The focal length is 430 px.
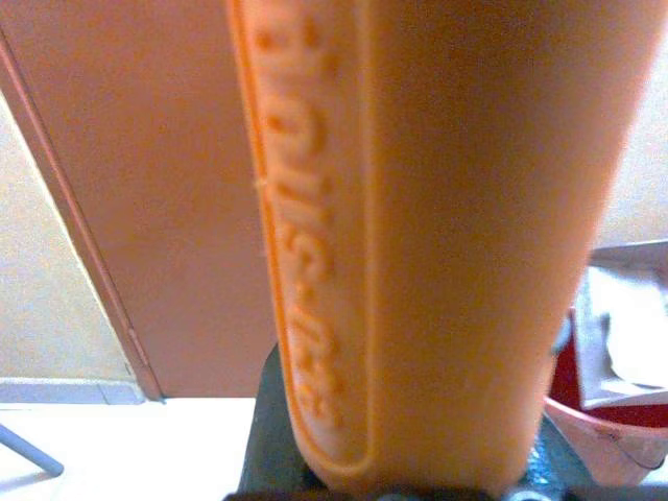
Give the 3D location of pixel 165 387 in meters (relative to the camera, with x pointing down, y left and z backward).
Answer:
(0.358, 0.443, -1.094)

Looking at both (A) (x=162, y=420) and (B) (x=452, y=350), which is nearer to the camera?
(B) (x=452, y=350)

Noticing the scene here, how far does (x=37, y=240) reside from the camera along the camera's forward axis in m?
0.830

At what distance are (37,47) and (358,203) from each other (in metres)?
0.771

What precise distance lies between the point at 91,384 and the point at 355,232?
3.917 feet

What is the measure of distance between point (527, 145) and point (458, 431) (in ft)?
0.136

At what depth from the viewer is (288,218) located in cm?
6.1

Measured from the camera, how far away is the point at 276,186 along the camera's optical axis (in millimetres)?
60

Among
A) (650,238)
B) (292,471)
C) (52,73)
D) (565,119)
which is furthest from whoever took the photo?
(650,238)

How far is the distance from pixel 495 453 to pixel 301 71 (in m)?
0.061

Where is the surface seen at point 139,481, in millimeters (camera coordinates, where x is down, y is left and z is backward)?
(462, 393, -838)

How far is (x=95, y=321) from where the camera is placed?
95.3 centimetres

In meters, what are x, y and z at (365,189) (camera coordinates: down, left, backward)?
(-0.007, -0.004, -0.052)

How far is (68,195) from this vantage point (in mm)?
762

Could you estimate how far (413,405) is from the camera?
0.061 m

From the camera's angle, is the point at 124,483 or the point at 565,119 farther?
the point at 124,483

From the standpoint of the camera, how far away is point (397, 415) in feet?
0.207

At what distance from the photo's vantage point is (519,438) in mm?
64

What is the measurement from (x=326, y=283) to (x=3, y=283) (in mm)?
1094

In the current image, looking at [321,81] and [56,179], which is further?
[56,179]

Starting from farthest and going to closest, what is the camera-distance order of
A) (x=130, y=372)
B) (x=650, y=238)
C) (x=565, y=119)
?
(x=130, y=372), (x=650, y=238), (x=565, y=119)

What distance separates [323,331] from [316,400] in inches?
0.54

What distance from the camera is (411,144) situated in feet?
0.155
